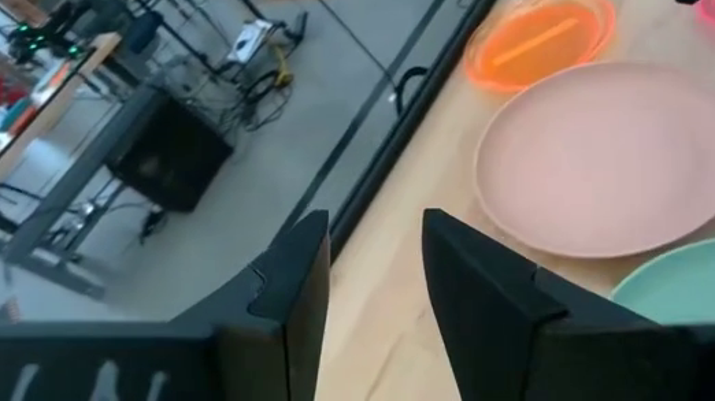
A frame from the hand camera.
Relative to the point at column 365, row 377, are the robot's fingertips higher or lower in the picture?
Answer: higher
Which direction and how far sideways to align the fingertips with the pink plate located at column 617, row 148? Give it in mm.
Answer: right by 232 millimetres
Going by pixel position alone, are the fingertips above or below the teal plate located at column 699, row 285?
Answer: above
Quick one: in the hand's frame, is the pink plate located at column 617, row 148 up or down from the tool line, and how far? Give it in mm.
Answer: down by 65 millimetres
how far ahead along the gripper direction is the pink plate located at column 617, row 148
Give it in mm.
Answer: approx. 261 millimetres
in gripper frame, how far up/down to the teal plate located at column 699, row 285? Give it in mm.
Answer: down by 116 millimetres
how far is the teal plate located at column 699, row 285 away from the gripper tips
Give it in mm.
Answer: approx. 289 millimetres
